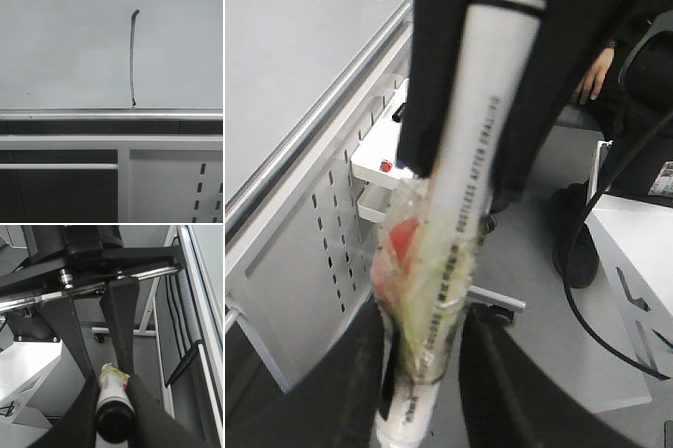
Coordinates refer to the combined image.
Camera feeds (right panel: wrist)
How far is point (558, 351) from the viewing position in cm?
118.0

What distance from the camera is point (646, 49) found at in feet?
1.37

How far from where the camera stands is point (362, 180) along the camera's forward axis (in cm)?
65.6

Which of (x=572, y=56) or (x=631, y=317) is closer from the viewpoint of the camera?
(x=572, y=56)

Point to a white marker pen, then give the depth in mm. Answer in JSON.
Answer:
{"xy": [474, 159], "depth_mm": 94}

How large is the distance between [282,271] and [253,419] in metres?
0.46

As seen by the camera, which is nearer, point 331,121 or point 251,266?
point 251,266

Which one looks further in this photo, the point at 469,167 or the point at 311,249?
the point at 311,249

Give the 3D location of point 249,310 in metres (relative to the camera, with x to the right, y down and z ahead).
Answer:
(-0.192, 0.083, 0.441)

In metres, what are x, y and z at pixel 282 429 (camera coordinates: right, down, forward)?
(-0.023, 0.028, 0.063)

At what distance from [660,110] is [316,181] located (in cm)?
35.7

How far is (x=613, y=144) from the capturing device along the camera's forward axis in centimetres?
47.7

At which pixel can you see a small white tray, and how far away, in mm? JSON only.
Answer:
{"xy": [381, 159], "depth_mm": 609}

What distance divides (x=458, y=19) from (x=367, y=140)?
1.799 ft

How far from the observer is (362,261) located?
752mm

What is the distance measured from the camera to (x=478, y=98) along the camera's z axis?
0.294 ft

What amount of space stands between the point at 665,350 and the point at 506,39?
1.587 ft

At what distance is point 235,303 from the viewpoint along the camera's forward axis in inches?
16.33

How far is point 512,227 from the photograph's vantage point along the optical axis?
4.648 feet
